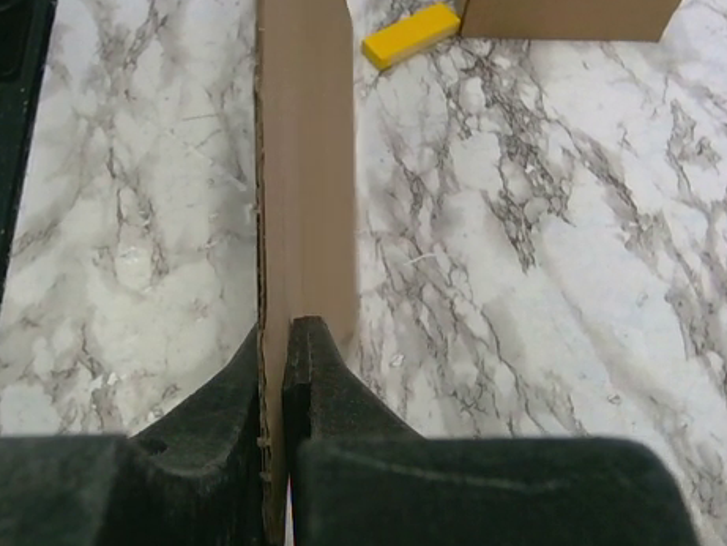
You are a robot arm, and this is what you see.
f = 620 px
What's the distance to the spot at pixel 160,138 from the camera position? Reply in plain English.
In camera coordinates, the spot at pixel 160,138 has a depth of 19.2in.
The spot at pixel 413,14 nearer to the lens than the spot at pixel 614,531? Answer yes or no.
No.
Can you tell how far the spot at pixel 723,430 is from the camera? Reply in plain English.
The z-distance from the camera to the spot at pixel 723,430 is 16.5in.
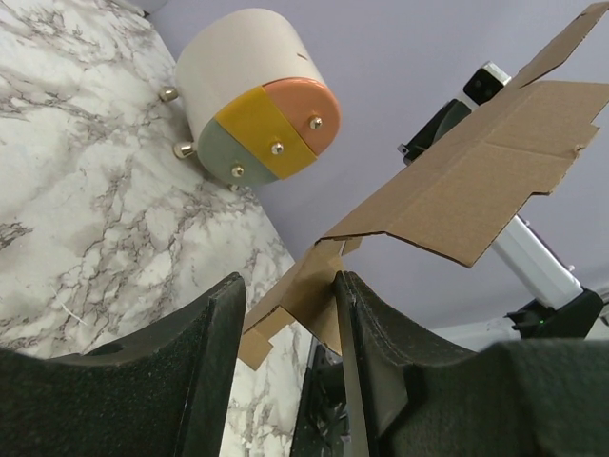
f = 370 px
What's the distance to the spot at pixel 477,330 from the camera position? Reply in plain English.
In camera coordinates, the spot at pixel 477,330 has a depth of 23.1in.
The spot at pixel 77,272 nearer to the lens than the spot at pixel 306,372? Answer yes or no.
Yes.
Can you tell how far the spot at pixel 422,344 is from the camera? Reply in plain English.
The z-distance from the camera to the spot at pixel 422,344 is 3.0in.
